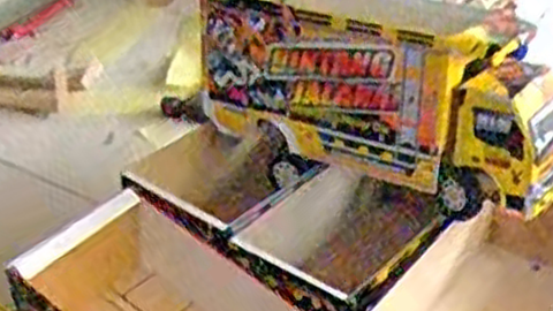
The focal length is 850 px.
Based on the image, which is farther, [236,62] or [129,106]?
[129,106]

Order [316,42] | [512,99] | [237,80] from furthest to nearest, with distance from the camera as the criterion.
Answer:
[237,80] → [316,42] → [512,99]

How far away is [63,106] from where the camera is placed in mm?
1248

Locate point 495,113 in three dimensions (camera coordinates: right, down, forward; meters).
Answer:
(0.176, -0.035, 0.672)

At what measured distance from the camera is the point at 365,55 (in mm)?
708

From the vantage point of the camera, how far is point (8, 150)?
47.63 inches

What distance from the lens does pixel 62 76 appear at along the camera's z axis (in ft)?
4.16

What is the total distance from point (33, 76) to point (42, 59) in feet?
0.10

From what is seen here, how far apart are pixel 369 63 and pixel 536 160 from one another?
160mm

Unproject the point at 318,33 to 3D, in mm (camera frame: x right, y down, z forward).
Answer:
(36, -101, 720)

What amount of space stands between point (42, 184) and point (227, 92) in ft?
1.69

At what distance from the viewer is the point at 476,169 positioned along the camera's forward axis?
70.2 centimetres

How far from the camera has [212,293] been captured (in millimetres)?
802

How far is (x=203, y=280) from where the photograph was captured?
0.80 m

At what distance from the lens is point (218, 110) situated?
2.775 ft

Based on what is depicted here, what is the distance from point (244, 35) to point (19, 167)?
0.57 metres

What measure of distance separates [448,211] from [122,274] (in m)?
0.29

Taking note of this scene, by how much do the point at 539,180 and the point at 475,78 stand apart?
0.10 m

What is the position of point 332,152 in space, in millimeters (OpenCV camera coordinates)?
(51, -3, 773)

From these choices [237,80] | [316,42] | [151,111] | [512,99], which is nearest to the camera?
[512,99]

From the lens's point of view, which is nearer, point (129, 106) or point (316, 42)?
point (316, 42)

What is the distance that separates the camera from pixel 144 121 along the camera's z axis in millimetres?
1194

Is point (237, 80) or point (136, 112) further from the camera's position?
point (136, 112)
